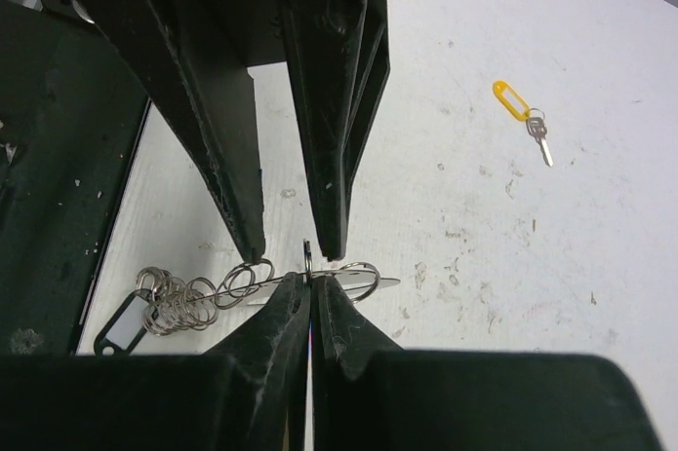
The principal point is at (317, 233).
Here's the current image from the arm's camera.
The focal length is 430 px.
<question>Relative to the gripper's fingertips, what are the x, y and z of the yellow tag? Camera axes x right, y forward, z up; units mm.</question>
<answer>(193, 276, 158)</answer>
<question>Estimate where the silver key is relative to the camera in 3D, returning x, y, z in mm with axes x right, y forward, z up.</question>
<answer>(225, 429, 104)</answer>
